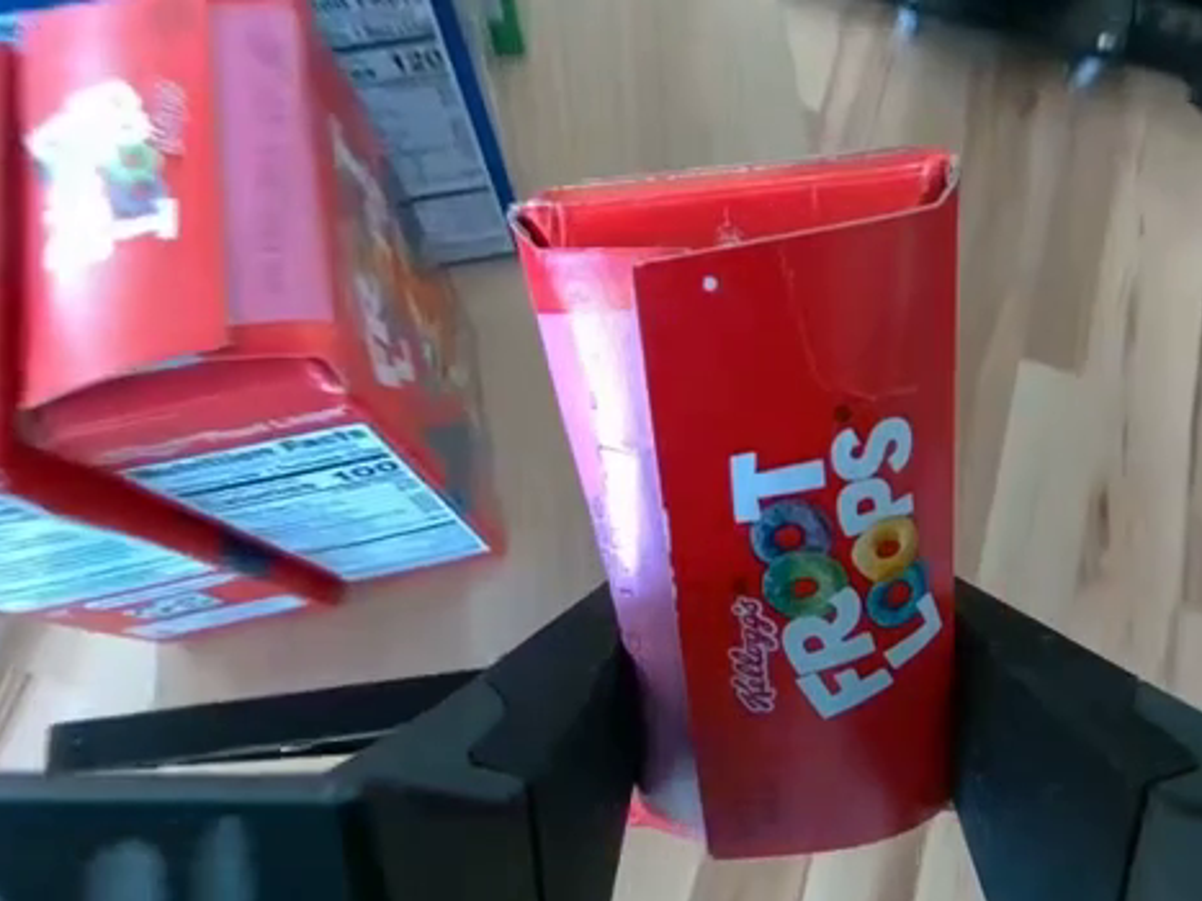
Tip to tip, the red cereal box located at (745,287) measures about 6.4 cm.
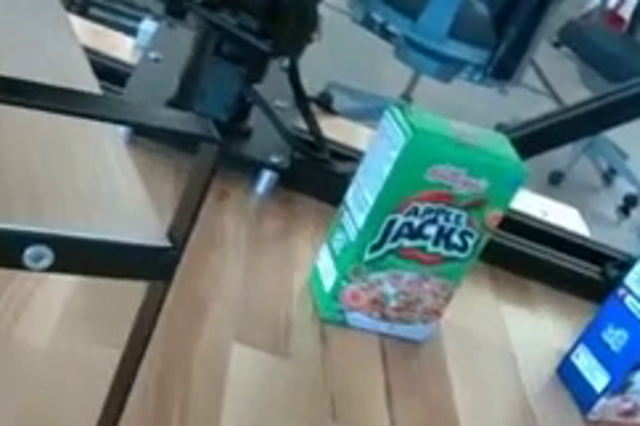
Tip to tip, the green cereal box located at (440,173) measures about 12.8 cm.
